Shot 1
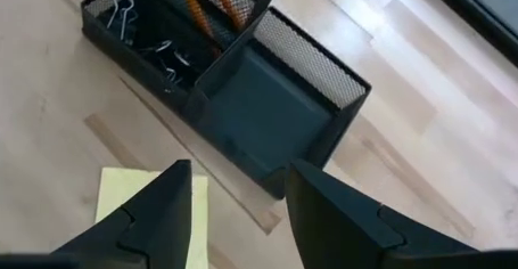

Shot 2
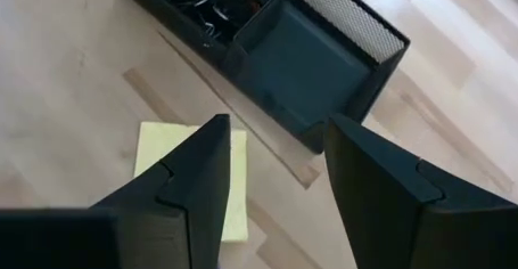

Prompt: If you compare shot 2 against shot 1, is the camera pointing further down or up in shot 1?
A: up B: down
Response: A

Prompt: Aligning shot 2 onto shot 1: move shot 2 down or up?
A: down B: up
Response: A

